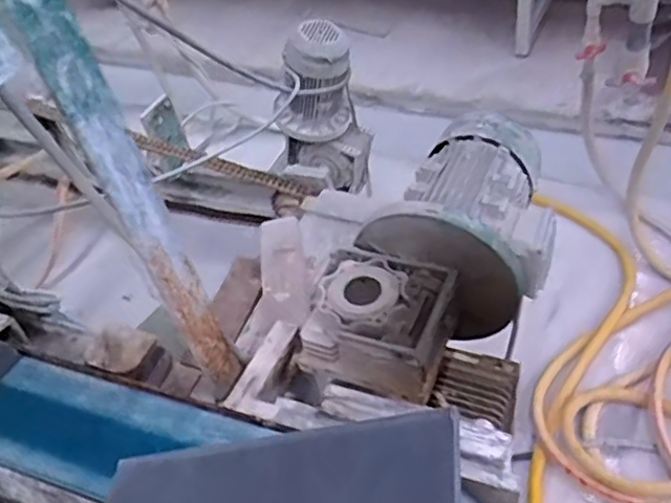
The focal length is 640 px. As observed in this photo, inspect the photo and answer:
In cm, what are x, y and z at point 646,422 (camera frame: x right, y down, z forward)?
(70.6, 39.0, 142.2)

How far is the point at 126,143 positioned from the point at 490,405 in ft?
1.537

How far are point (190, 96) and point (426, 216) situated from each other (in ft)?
6.361

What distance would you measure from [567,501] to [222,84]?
1759mm

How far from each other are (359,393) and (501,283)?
192 mm

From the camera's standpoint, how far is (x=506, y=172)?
0.762 metres

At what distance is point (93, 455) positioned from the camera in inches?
26.39

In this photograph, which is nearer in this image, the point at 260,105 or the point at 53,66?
the point at 53,66

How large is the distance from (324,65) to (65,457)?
1066 mm

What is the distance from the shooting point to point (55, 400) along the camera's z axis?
0.725 metres

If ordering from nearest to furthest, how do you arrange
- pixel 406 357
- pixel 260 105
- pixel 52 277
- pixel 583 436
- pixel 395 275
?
pixel 406 357, pixel 395 275, pixel 583 436, pixel 52 277, pixel 260 105

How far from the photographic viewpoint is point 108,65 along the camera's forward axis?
2626 millimetres

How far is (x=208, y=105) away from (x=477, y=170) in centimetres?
182.1

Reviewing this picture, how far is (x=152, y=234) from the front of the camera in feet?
1.999

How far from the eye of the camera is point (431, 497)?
0.418m

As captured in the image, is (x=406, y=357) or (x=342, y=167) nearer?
(x=406, y=357)

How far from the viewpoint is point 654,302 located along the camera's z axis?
1695 millimetres

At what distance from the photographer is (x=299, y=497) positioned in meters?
0.467

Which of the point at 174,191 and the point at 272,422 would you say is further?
the point at 174,191

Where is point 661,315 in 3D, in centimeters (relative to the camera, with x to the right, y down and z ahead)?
(87.1, 17.3, 167.2)

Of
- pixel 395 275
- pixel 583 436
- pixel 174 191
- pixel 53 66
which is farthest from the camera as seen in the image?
pixel 174 191

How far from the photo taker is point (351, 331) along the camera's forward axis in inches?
25.18

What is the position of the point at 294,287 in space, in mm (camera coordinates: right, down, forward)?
(-62, 55, 983)
